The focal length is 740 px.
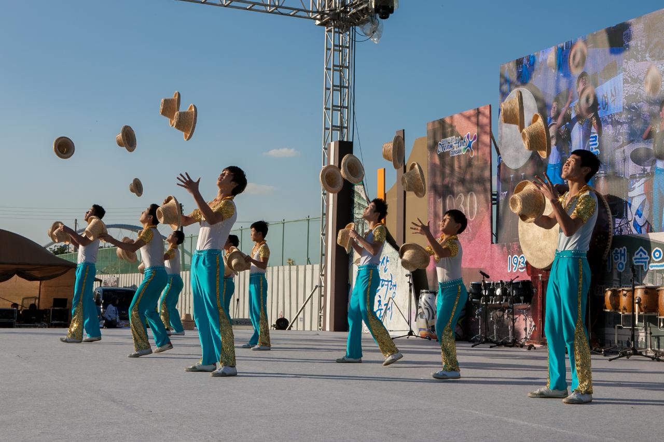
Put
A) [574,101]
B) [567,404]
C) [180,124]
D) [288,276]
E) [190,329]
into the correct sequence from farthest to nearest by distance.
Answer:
[288,276] > [190,329] > [574,101] > [180,124] > [567,404]

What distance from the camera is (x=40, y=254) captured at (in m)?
20.9

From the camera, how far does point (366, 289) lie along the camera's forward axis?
8.67m

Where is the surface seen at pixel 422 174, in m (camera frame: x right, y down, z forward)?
(1.32, -0.68, 10.76)

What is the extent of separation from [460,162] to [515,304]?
13.1 feet

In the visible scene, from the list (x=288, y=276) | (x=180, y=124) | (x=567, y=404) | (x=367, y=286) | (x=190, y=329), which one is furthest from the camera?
(x=288, y=276)

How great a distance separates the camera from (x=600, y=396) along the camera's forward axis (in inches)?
236

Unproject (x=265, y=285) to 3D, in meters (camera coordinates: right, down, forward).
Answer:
(-1.02, 0.99, 11.23)

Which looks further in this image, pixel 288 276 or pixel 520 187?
pixel 288 276

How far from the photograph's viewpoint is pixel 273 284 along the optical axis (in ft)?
79.1

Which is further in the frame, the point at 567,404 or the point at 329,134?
the point at 329,134

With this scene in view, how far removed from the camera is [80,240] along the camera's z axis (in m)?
10.8

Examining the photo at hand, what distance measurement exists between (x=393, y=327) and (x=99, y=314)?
9428 millimetres

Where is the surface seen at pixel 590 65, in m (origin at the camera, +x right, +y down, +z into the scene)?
(4.67, -2.82, 13.34)

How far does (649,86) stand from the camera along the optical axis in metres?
12.2

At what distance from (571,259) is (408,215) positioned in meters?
13.8

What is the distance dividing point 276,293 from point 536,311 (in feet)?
37.0

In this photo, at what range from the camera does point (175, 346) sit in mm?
11508

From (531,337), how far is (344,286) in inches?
255

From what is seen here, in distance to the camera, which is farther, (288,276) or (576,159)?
(288,276)

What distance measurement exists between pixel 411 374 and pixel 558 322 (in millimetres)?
2318

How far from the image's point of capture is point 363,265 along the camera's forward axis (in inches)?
347

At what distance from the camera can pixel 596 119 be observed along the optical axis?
13.1 metres
